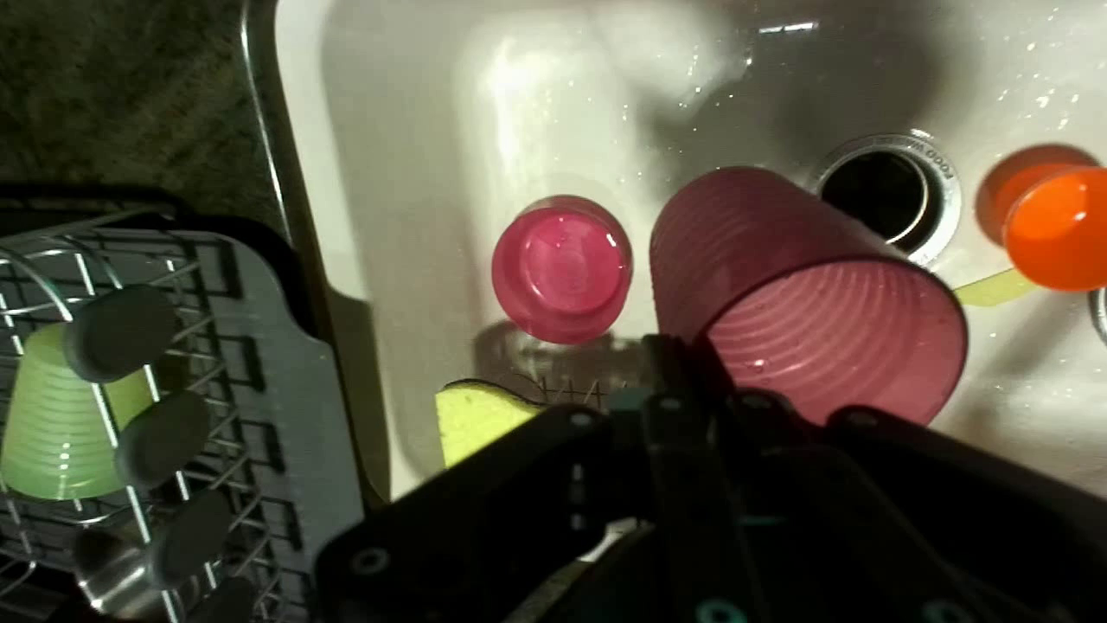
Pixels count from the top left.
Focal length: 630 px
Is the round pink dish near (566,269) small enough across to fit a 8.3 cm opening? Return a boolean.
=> false
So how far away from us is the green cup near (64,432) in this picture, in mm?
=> approximately 355 mm
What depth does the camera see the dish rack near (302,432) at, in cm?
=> approximately 41.6 cm
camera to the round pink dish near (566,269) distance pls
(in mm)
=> approximately 575 mm
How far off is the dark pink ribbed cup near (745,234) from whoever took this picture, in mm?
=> approximately 164 mm
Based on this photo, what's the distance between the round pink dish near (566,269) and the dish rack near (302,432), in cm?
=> approximately 26.5 cm
